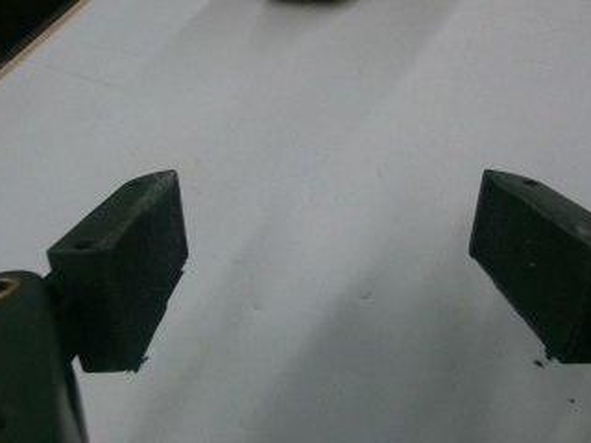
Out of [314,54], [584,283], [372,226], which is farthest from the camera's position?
[314,54]

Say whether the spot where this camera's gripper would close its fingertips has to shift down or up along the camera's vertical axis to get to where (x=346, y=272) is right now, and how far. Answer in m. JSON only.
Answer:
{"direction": "down", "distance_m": 0.021}

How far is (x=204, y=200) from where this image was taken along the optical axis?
173 mm

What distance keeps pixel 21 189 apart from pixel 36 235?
0.049 meters

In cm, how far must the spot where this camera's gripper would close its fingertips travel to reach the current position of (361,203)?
3.7

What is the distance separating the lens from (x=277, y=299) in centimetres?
13.4

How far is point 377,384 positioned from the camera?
0.108 metres

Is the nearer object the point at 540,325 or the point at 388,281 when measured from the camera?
the point at 540,325

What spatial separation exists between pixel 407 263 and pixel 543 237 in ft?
0.168

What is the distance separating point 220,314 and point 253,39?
0.540 feet

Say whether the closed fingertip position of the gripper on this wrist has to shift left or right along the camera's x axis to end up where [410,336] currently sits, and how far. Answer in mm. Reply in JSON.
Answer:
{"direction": "right", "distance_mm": 24}

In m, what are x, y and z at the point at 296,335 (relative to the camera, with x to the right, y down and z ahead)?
(0.000, 0.035, 0.124)

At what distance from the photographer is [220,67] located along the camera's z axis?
0.746 ft

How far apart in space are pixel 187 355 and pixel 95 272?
7.2 centimetres

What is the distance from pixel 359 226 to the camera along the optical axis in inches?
5.40

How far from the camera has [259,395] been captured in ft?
0.389

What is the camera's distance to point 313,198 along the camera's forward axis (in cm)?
15.1

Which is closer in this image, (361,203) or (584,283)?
(584,283)

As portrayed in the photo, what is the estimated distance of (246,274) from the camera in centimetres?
14.4

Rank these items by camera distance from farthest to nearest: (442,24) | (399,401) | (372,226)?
1. (442,24)
2. (372,226)
3. (399,401)

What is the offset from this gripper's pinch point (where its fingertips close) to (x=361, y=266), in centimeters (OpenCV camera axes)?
(1.3, 1.9, 2.1)

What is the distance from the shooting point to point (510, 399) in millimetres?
95

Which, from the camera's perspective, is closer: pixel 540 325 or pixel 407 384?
pixel 540 325

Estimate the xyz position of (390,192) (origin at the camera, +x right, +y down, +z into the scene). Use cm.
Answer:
(3.3, -1.0, 13.9)

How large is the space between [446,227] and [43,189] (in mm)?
215

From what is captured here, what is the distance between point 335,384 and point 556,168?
0.094m

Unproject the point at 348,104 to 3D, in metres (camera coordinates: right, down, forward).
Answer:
(0.023, -0.050, 0.172)
